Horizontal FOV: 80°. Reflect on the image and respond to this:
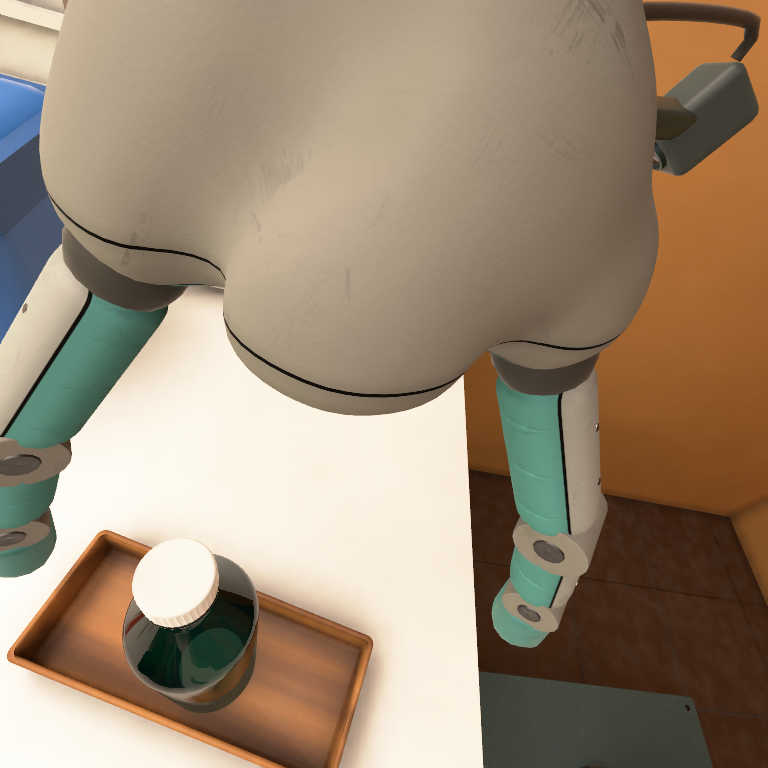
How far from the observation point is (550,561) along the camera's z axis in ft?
0.429

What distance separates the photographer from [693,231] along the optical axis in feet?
2.676

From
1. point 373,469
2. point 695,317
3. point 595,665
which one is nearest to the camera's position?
point 373,469

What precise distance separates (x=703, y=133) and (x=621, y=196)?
10.0 cm

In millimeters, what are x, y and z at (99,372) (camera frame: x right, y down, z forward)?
(-61, -2, 98)

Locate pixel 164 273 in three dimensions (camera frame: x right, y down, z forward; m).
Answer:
(-0.037, -0.019, 0.078)

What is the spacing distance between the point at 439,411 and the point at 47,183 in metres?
0.474

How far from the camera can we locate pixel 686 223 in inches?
31.69

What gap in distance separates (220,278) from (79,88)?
0.097 ft

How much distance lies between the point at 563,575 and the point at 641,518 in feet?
5.558

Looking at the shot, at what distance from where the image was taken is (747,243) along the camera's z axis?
82.6 cm

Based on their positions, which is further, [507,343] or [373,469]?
[373,469]

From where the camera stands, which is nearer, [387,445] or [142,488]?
[142,488]

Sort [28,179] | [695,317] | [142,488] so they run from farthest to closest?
[695,317]
[142,488]
[28,179]

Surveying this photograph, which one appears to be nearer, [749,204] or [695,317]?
[749,204]

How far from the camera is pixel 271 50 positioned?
55 millimetres

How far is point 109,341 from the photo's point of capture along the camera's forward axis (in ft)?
0.303

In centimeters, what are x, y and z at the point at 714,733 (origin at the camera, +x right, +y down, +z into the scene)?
(86.1, 91.1, 119.1)

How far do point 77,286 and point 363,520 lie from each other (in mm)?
373

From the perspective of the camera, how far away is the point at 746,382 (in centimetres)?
110.5

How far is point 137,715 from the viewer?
0.307 m

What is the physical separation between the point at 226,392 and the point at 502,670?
3.621 feet

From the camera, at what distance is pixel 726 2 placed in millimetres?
576
